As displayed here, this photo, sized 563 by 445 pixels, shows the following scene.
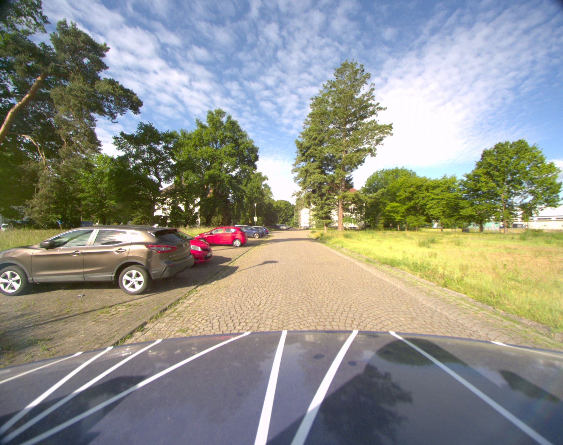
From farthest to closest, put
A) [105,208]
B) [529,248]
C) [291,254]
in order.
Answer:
[105,208], [529,248], [291,254]

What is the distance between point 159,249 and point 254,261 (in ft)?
17.5

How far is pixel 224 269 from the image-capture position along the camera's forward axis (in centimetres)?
807

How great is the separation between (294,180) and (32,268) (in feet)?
128

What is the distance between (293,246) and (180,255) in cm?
1050

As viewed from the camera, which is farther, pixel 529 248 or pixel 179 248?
pixel 529 248

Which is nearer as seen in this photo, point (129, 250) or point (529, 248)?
point (129, 250)

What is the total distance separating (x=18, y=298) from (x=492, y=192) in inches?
1576

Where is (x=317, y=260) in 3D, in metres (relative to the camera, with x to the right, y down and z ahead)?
(1.69, 1.76, 9.56)

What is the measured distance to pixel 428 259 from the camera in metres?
9.07

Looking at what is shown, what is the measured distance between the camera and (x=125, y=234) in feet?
16.0

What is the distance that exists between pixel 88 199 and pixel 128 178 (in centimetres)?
2237

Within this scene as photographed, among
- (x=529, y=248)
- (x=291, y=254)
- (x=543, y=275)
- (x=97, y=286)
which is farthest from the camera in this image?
(x=529, y=248)

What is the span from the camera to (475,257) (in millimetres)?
9984

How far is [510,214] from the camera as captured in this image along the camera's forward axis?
90.4 ft

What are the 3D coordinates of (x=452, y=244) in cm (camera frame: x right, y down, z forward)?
(1345, 172, 1610)

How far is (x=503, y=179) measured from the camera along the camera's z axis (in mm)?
25295

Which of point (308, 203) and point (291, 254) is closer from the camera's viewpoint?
point (291, 254)

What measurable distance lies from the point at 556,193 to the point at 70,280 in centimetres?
3620

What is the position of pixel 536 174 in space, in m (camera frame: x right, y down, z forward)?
(27.64, -5.19, 22.17)

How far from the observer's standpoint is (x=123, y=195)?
30886 mm

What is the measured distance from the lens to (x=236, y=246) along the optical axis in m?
15.0

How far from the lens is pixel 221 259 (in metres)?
10.3
